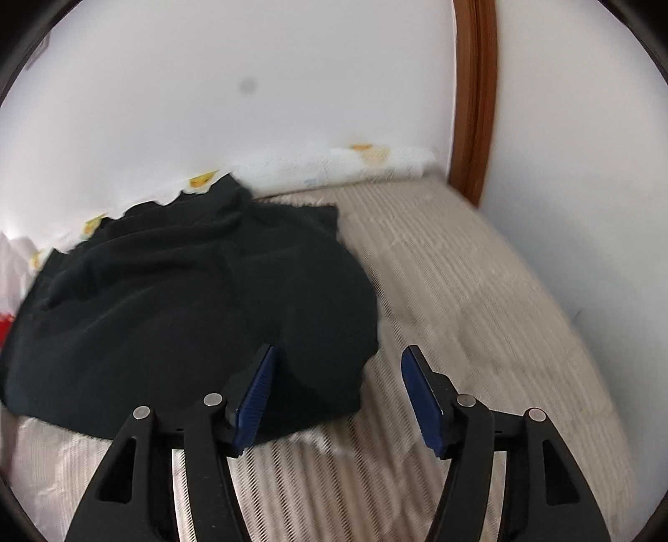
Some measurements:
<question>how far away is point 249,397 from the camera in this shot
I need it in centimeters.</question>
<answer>about 7.7 cm</answer>
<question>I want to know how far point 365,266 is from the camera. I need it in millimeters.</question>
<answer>about 238 mm</answer>
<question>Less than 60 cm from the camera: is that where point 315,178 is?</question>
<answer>yes</answer>
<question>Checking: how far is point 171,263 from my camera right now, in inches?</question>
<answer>about 7.6 in</answer>
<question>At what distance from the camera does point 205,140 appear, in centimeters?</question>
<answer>about 31.9 cm</answer>
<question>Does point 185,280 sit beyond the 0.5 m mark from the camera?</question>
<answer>no</answer>
